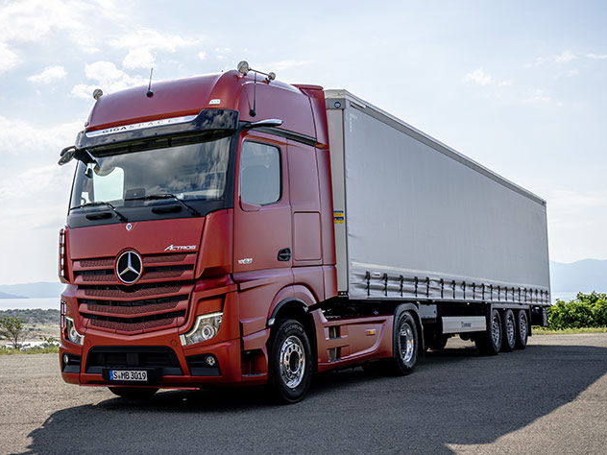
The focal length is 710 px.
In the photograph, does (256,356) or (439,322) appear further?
(439,322)

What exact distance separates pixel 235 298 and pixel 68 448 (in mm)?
2271

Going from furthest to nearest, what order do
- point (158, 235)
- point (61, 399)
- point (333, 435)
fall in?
1. point (61, 399)
2. point (158, 235)
3. point (333, 435)

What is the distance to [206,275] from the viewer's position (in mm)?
7374

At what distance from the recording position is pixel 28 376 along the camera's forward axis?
37.7 ft

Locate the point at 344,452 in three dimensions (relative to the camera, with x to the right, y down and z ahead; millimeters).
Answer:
(317, 1749, 5523)

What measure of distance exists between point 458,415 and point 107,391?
5.04 metres

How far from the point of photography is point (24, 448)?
588 cm

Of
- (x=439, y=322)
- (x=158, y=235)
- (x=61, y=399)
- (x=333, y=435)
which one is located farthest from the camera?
(x=439, y=322)

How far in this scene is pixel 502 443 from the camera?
231 inches

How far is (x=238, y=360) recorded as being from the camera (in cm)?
744

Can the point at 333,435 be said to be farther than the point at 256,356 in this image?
No

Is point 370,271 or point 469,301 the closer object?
point 370,271

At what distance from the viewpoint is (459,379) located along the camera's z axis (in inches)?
416

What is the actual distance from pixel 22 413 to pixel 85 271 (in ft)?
5.50

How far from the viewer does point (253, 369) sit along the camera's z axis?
304 inches

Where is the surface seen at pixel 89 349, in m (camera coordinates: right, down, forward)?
(-2.37, 1.36, 7.86)

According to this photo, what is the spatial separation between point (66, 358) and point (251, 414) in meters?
2.30

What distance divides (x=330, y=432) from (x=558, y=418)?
2383 millimetres

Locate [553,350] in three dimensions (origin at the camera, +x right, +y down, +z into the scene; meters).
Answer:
(5.97, 2.95, 17.03)

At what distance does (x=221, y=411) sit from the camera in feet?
25.6

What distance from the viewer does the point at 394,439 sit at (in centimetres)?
601

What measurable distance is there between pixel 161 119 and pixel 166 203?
1099mm
